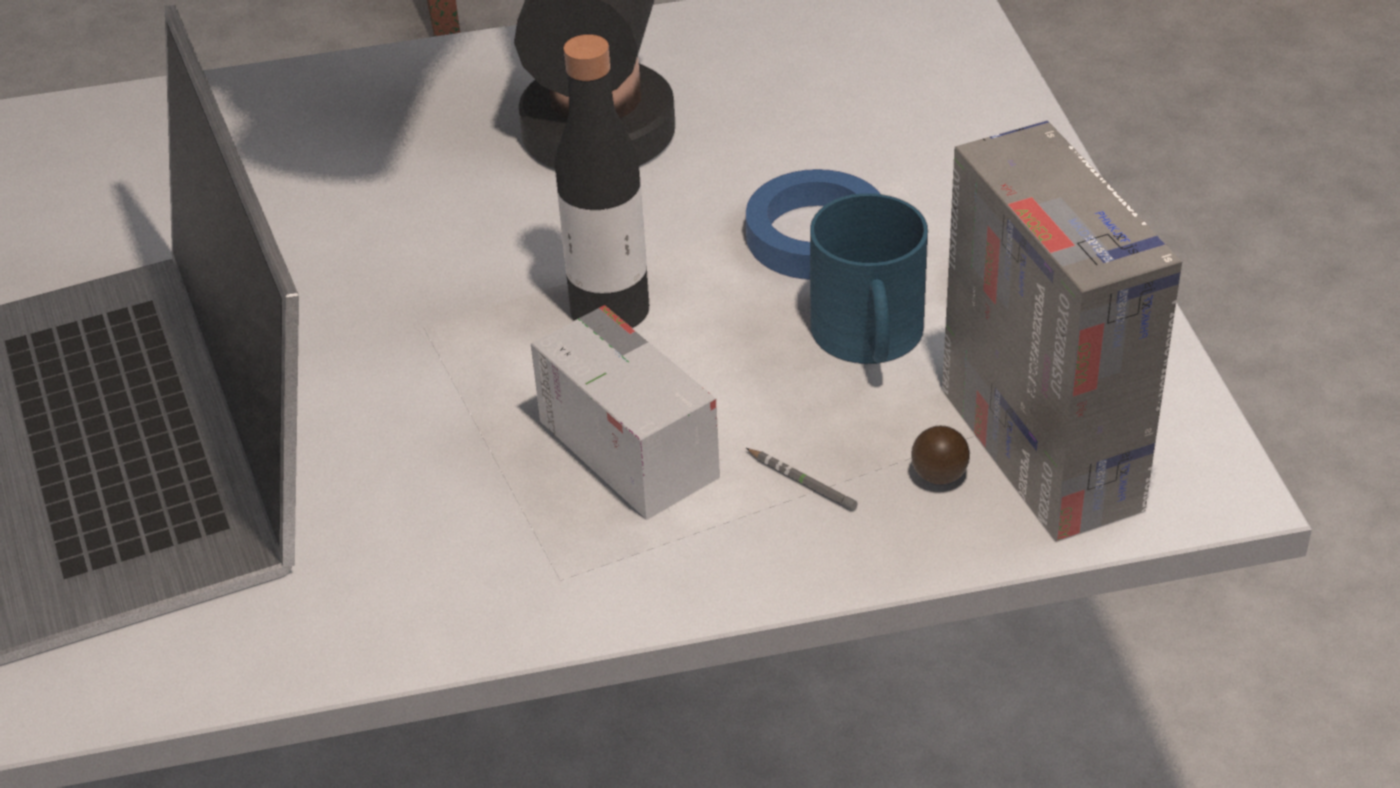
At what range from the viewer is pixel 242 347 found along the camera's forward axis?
1384 millimetres

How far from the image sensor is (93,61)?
3025 mm

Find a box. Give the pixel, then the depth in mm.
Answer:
(626, 411), 1367 mm

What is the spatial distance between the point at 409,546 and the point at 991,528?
38.8cm

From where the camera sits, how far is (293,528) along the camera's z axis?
134.8cm

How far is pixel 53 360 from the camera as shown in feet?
5.00

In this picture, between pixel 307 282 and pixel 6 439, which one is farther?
pixel 307 282

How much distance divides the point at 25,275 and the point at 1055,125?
83.6cm

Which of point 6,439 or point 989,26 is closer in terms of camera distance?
point 6,439

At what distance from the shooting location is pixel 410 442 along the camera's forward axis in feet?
4.80

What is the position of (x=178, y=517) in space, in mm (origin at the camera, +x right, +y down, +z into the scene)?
(-351, 83, 1399)

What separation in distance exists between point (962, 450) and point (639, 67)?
52.1 cm

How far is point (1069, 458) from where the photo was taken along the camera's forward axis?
1317mm

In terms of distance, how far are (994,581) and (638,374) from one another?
273mm

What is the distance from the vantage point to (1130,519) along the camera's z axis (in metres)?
1.38

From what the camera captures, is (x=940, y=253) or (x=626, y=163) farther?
(x=940, y=253)

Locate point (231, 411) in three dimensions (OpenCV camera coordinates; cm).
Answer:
(-32.9, 1.2, 145.9)

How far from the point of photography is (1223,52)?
2922 mm
